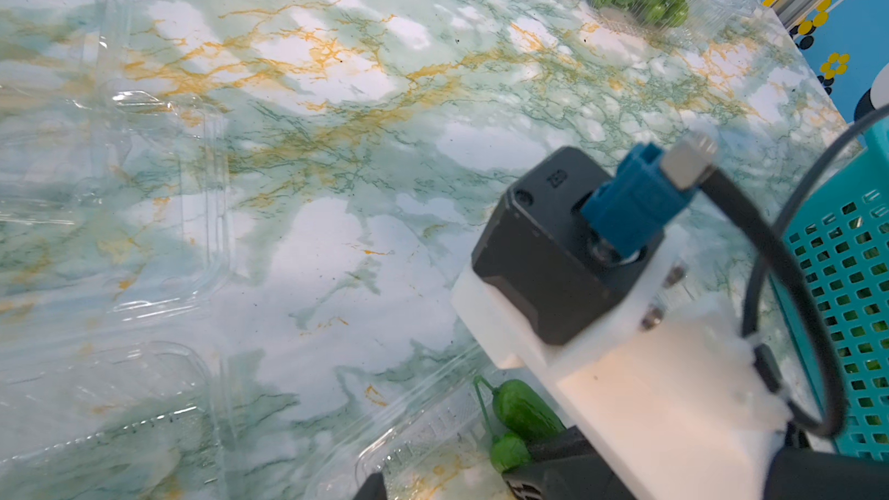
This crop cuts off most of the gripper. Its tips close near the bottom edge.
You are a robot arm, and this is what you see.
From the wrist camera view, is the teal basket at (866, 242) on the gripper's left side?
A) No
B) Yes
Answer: A
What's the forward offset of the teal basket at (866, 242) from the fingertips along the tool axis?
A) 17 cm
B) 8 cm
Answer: A
